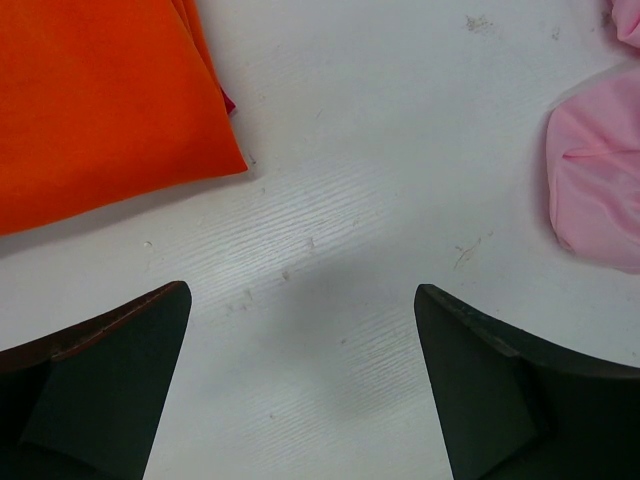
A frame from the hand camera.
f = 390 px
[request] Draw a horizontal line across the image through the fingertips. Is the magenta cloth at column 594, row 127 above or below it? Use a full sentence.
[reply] The magenta cloth at column 594, row 127 appears above the fingertips in the image.
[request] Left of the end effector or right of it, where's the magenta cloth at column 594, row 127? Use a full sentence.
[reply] The side of the gripper that the magenta cloth at column 594, row 127 is on is the right.
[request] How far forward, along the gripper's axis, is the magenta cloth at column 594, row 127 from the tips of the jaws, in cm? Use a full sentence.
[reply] The axial distance from the jaws to the magenta cloth at column 594, row 127 is 15.2cm.
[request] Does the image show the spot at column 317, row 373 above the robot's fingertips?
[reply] No.
